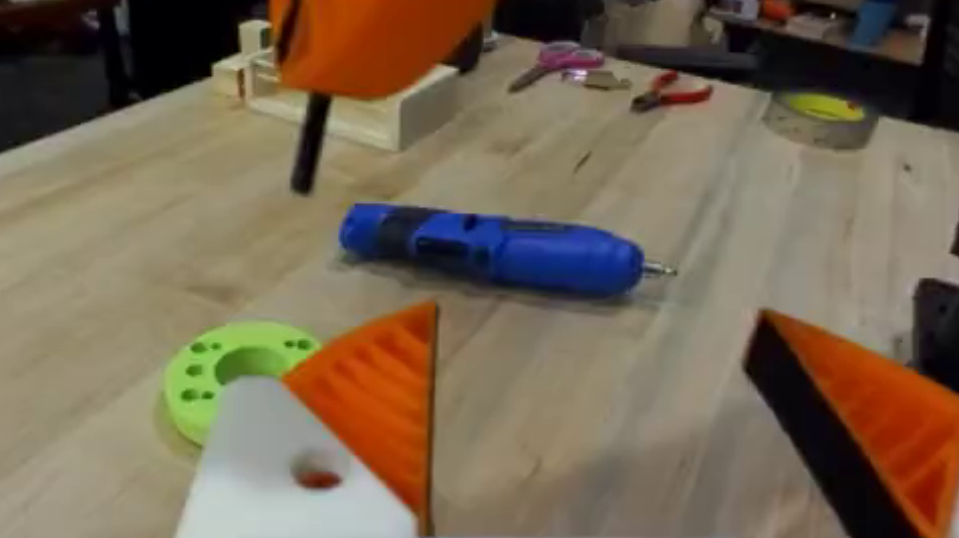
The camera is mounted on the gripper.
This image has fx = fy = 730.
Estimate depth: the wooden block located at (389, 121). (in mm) 667 millimetres
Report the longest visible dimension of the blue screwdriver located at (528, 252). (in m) 0.236 metres
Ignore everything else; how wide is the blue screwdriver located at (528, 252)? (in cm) 4.3 centimetres
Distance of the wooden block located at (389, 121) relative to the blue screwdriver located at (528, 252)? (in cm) 24.6 centimetres
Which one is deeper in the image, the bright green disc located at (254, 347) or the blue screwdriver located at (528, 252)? the blue screwdriver
